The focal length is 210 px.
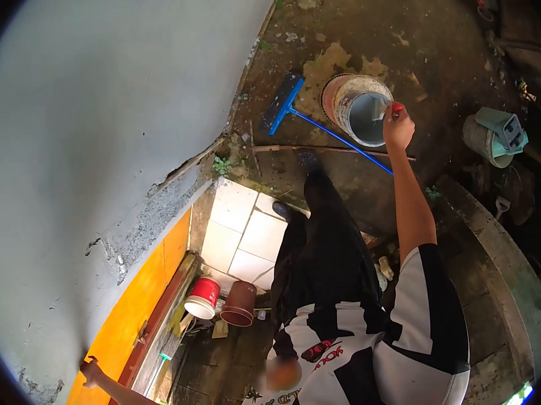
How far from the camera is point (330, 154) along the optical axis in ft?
4.019

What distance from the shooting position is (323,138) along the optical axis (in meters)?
1.183

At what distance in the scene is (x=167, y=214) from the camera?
861 millimetres

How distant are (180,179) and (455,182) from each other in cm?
153.0

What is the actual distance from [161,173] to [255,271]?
4.782 feet

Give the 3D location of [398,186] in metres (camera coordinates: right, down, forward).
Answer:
(0.295, -0.036, 0.416)

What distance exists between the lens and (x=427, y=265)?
169.5 centimetres

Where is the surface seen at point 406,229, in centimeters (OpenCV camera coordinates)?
(28.5, 5.9, 36.6)

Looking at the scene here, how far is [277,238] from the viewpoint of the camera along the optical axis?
1555 mm

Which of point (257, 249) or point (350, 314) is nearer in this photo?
point (350, 314)

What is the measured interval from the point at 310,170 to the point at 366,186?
1.431ft

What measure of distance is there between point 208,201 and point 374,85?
1.329 m

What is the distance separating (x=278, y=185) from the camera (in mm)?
1416

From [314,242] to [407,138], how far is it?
0.422 m

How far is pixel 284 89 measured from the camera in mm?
1034

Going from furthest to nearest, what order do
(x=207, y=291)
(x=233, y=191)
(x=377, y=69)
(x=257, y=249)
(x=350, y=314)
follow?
(x=207, y=291) > (x=257, y=249) > (x=233, y=191) > (x=377, y=69) > (x=350, y=314)

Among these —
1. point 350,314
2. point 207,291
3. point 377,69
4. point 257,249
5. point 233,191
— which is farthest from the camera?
point 207,291

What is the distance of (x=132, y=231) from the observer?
0.590m

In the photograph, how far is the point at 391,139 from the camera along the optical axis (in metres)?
0.441

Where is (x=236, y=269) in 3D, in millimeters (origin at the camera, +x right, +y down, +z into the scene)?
(-335, 667, 1976)

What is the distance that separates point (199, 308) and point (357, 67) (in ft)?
7.476

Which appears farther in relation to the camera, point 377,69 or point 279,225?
point 279,225

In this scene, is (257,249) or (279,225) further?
(257,249)
